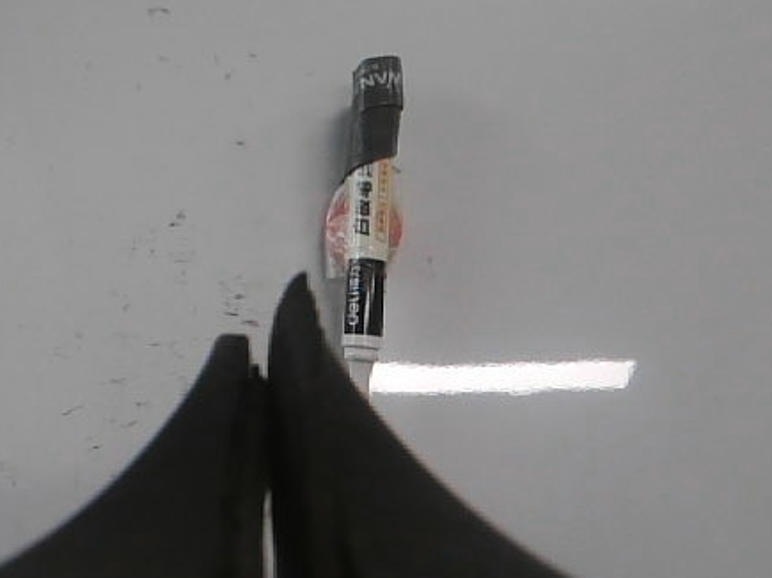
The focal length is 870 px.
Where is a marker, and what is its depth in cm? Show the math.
Pixel: (377, 80)
Endpoints: (347, 219), (391, 223)
Apparent size = √((391 - 347)² + (223 - 219)²) = 44 px
Physical size ≈ 1.7 cm
Depth = focal length · physical size / apparent size = 870 · 1.7 / 44 = 33.6 cm
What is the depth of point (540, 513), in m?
0.321
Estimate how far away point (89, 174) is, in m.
0.354
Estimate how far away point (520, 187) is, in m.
0.351
